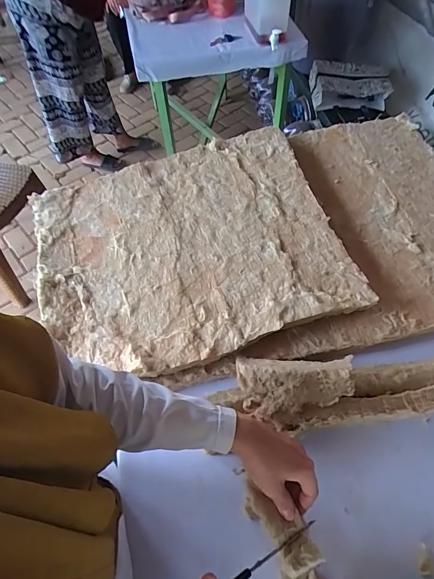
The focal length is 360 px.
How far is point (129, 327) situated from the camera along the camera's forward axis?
582 millimetres

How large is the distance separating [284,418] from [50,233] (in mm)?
547

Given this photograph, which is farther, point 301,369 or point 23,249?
point 23,249

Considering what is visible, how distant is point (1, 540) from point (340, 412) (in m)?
0.423

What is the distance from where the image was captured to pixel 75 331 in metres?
0.582

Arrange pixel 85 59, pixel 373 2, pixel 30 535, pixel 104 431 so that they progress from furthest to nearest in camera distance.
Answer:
pixel 373 2
pixel 85 59
pixel 104 431
pixel 30 535

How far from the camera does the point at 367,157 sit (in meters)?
0.803

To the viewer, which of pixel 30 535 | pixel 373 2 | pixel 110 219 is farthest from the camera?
pixel 373 2

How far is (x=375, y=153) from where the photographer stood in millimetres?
811

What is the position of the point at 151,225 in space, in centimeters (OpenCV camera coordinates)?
(-13.0, -12.5, 70.1)

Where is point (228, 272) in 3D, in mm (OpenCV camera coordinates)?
(20, -29, 624)

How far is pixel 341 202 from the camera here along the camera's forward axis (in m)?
0.730

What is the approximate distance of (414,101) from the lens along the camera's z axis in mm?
1811

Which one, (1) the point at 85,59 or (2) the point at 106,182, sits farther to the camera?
(1) the point at 85,59

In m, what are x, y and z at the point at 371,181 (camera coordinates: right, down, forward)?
(0.333, -0.234, 0.768)

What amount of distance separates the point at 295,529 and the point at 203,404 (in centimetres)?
18.0

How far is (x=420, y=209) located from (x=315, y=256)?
272 mm

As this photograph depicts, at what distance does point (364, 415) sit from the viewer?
19.64 inches

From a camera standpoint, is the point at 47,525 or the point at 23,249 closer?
the point at 47,525

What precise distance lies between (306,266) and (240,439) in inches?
13.19

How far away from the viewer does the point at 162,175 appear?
30.94 inches

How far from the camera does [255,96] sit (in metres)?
2.463

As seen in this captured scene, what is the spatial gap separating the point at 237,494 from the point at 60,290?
1.418 ft
